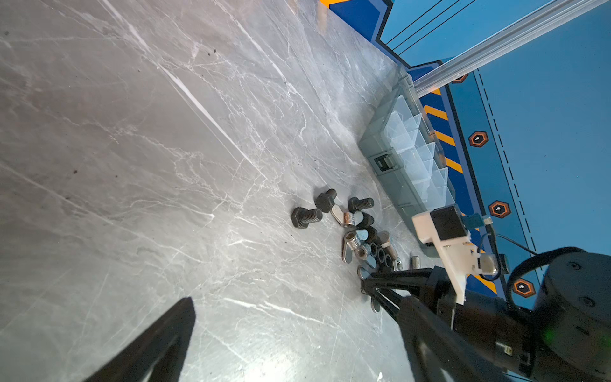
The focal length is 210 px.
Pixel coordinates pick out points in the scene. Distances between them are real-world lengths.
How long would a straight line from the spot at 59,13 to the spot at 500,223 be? roughly 89.2 cm
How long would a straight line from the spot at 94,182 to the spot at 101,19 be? roughly 12.3 cm
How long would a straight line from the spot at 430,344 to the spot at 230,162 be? roughly 19.2 cm
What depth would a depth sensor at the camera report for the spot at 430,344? roughly 8.0 cm
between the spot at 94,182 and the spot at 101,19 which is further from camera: the spot at 101,19
